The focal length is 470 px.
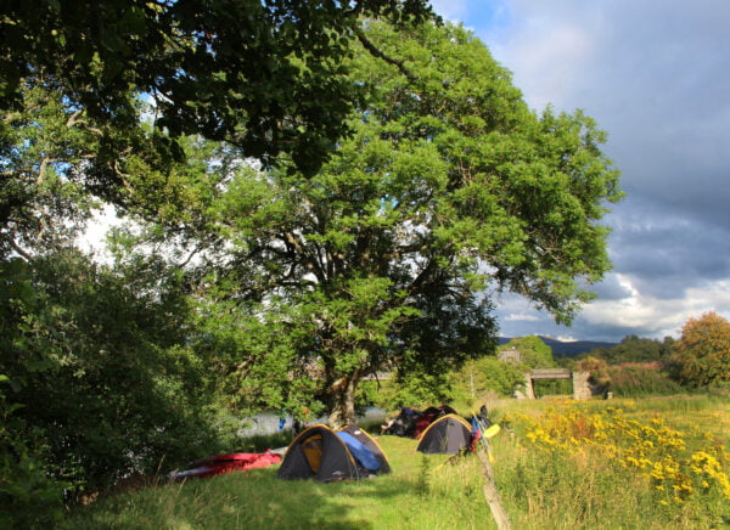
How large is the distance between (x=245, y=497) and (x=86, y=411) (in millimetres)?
3007

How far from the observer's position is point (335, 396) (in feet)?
53.0

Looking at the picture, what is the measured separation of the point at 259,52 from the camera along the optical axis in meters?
3.55

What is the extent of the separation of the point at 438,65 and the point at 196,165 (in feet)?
26.7

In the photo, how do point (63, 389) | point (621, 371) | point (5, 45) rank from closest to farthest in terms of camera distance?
1. point (5, 45)
2. point (63, 389)
3. point (621, 371)

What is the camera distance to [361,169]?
42.6 feet

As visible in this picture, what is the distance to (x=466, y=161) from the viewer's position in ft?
45.3

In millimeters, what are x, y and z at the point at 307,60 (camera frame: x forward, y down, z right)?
(3969, -1737, -490)

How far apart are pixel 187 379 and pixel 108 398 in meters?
1.98

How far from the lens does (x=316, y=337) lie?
47.7 ft

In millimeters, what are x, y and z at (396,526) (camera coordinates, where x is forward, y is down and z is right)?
(5902, 3304, 391)

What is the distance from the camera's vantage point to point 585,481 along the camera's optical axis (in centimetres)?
604

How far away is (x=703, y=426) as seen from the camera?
10328 millimetres

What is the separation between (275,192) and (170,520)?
9616 mm

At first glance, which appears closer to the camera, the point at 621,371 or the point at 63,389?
the point at 63,389

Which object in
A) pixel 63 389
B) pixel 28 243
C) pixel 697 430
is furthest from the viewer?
pixel 28 243

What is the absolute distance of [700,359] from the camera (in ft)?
84.9

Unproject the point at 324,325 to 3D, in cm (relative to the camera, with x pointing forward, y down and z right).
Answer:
(1433, 184, -125)

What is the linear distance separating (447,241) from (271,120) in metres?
9.21

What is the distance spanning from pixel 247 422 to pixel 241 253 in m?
5.76

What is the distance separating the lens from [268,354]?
516 inches

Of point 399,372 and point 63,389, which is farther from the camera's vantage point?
point 399,372
